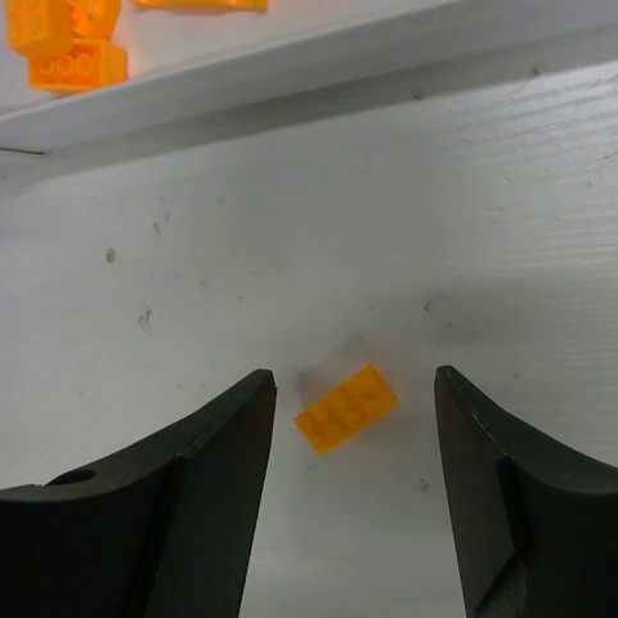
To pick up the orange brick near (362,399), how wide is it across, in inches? 0.6
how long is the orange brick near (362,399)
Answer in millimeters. 32
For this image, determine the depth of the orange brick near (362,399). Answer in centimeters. 16.5
